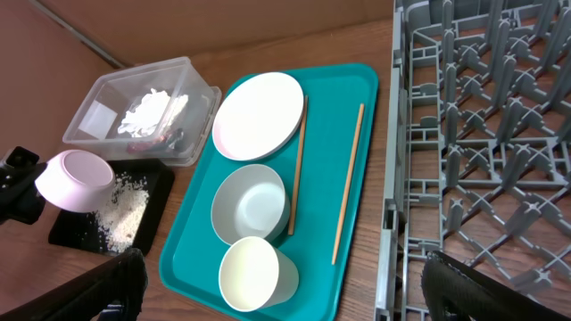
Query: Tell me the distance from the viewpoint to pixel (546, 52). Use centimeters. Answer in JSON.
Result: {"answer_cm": 34.1}
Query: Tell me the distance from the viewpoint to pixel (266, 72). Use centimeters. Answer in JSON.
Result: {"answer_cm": 59.4}
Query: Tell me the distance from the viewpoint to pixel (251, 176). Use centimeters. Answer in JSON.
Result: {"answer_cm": 44.5}
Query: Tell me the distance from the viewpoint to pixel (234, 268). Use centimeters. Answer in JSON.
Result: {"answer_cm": 32.2}
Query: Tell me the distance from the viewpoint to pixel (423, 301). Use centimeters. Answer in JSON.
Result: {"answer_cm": 30.1}
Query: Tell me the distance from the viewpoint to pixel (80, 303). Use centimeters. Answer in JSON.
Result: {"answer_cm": 6.6}
